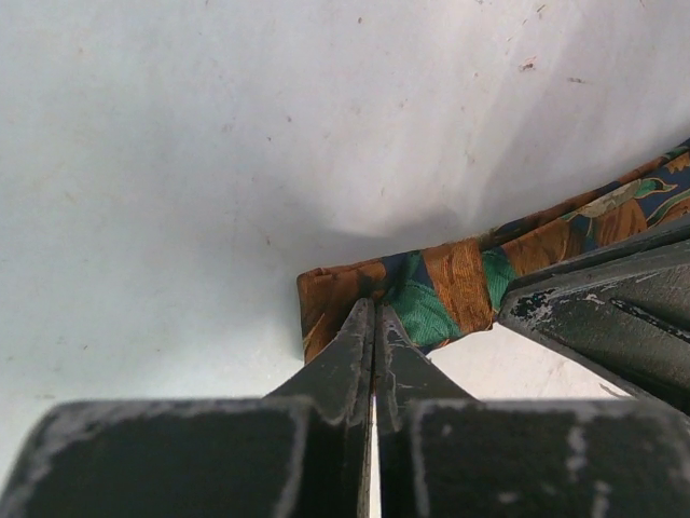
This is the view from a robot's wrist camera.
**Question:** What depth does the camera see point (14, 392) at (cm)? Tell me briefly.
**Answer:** From where the picture was taken, point (14, 392) is about 12.1 centimeters away.

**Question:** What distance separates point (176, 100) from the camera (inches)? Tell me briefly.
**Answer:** Point (176, 100) is at a depth of 4.8 inches.

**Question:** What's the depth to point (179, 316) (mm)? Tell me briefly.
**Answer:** Point (179, 316) appears at a camera distance of 135 millimeters.

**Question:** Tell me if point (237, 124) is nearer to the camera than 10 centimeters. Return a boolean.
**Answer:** False

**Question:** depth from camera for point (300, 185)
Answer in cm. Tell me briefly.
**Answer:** The camera is separated from point (300, 185) by 14.2 centimeters.

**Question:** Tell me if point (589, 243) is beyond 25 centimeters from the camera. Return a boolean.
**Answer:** False

